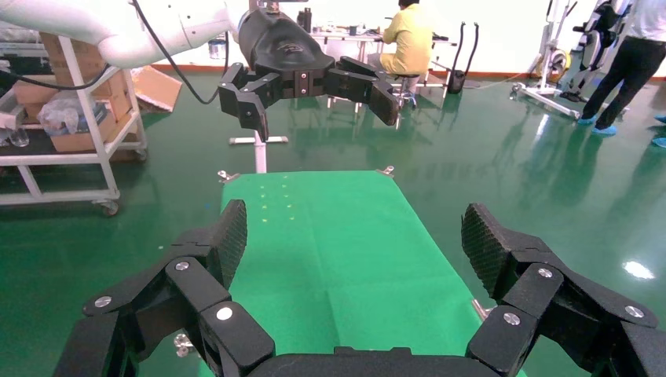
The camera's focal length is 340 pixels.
**distance from camera to pixel (91, 356), in inches? Tell me briefly.**
Maybe 2.8 in.

**I want to know how far pixel (284, 80) is from the camera. Report lengths in inches. Tell me briefly.**
I'd say 13.1 in.

**please estimate depth for pixel (387, 363)
Report lengths in inches. Tell me briefly.**
It's 2.7 in away.

**Please tell me the depth of pixel (427, 361) as seen from the camera. Report lengths in inches. Tell me briefly.**
It's 2.7 in away.

**distance pixel (239, 336) and pixel (565, 320)
Report lengths in inches. Tell me briefly.**
My estimate is 3.4 in.

